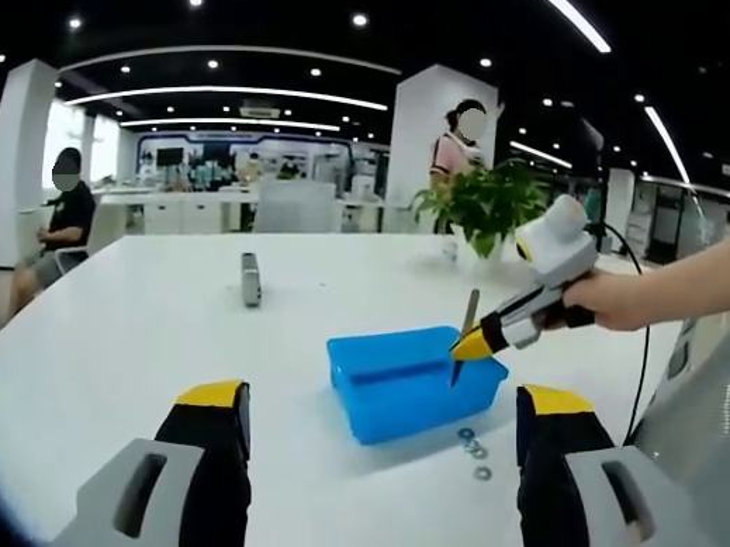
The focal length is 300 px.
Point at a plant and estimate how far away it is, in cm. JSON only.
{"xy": [490, 201], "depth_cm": 68.7}
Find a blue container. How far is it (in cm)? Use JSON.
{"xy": [390, 377], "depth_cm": 33.1}
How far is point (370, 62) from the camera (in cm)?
335.3
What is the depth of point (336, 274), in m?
0.70
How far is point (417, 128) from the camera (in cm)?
329.5
